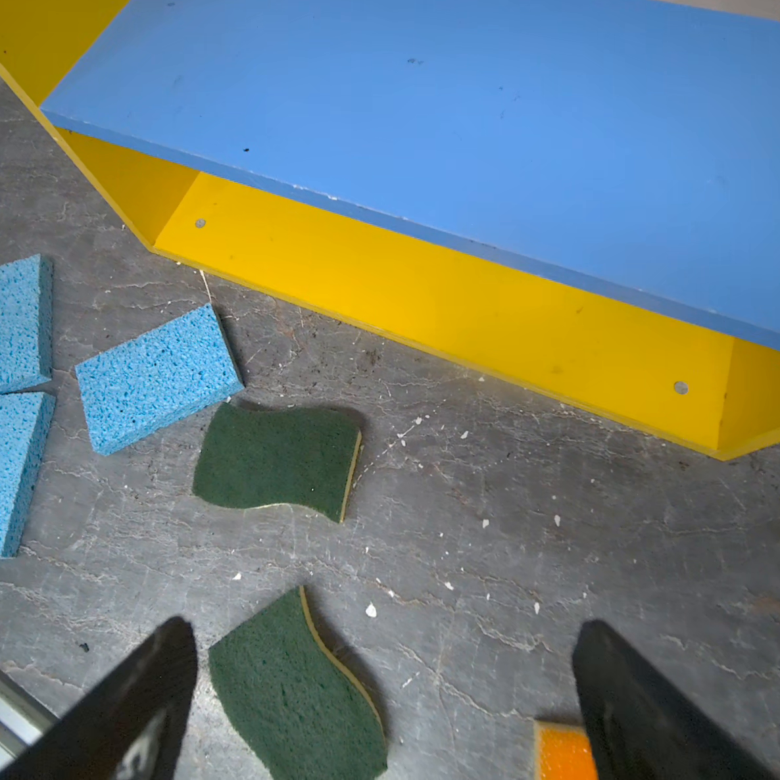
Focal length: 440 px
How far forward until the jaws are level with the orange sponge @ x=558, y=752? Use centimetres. Projected onto the approach axis, the distance from the fingertips to the orange sponge @ x=558, y=752 comes to 7.9 cm.
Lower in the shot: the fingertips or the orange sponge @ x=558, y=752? In the shot, the orange sponge @ x=558, y=752 appears lower than the fingertips.
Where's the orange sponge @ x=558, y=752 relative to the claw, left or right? To bring the tool in line with the orange sponge @ x=558, y=752, nudge it right.
